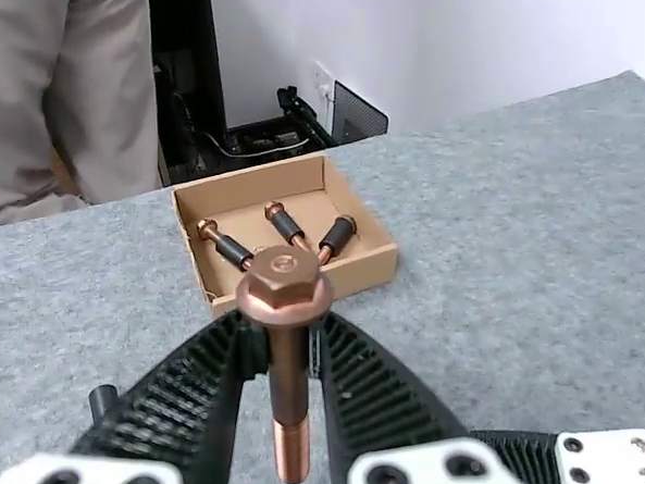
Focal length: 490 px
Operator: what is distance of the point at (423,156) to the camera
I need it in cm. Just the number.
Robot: 55.2
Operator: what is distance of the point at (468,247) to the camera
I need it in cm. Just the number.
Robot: 45.4
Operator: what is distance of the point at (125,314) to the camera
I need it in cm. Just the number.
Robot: 39.6
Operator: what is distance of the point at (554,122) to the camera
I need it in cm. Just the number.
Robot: 58.5
